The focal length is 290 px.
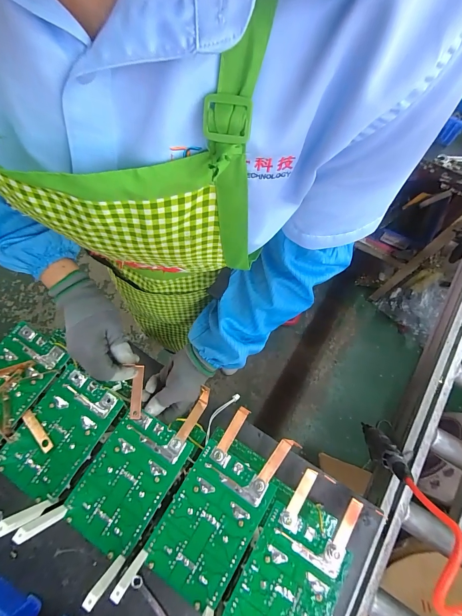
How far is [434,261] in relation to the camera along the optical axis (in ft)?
4.007

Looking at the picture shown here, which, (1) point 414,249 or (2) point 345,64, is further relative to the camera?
(1) point 414,249

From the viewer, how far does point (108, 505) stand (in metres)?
0.393

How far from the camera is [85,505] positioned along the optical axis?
0.393 meters

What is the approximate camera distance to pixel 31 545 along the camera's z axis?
0.487 metres

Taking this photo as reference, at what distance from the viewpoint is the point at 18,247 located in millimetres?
339

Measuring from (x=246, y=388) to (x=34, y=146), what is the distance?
1195 mm

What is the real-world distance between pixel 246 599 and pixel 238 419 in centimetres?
20.6

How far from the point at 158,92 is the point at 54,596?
2.254ft

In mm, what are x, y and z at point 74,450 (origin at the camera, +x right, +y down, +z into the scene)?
(-224, 204, 417)

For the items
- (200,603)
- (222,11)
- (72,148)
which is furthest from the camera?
(200,603)

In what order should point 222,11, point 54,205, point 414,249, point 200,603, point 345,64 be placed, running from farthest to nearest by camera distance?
point 414,249, point 200,603, point 54,205, point 345,64, point 222,11

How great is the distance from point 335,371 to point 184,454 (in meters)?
1.032

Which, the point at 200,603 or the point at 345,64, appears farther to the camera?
the point at 200,603

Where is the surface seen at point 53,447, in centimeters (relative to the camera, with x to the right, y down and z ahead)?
(-25.4, 19.9, 41.7)

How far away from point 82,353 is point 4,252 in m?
0.146

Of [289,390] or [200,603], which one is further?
[289,390]

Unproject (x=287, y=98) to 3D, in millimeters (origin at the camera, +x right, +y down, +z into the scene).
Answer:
(31, -117, 162)

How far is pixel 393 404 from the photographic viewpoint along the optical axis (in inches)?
48.17

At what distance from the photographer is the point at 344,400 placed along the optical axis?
1252 millimetres

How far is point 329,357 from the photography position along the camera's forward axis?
1.313 metres

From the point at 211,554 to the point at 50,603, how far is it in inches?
12.00

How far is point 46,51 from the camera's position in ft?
0.467
